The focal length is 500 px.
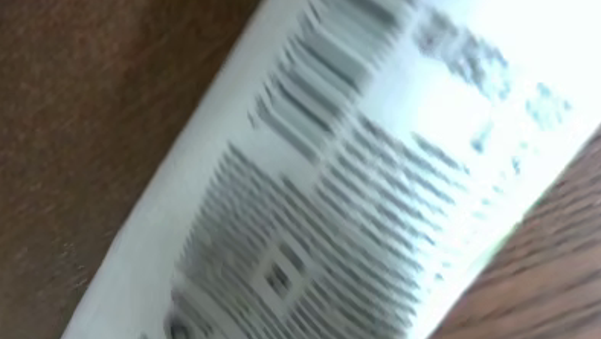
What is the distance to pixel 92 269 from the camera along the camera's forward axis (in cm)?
13.5

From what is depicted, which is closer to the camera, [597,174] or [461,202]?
[461,202]

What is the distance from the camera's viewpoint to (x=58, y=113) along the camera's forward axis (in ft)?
0.41

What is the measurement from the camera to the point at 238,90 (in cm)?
10.5

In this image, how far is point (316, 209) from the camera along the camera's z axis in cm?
8.8

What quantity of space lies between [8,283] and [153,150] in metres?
0.07

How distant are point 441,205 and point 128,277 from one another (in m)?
0.08

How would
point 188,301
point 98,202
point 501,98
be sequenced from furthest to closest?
point 98,202 → point 188,301 → point 501,98

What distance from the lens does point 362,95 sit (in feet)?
0.27

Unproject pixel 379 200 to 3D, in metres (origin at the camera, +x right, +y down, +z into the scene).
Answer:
(0.013, 0.005, 0.082)

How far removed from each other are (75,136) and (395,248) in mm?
88

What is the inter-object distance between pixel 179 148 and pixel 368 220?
0.183ft

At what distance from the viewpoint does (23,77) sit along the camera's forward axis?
124mm

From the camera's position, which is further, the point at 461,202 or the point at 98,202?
the point at 98,202

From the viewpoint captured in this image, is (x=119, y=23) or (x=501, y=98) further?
(x=119, y=23)

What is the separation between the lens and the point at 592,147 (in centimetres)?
10.7

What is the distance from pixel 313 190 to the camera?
8.8 centimetres

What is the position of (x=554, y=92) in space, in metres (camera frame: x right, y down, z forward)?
(0.036, -0.011, 0.074)

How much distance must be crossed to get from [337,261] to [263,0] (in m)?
0.06

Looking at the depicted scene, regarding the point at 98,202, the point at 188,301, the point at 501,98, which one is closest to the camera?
the point at 501,98

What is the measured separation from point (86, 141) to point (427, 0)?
90 mm

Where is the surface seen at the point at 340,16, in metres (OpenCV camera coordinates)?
(0.007, -0.025, 0.086)

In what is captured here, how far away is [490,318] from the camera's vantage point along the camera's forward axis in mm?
119
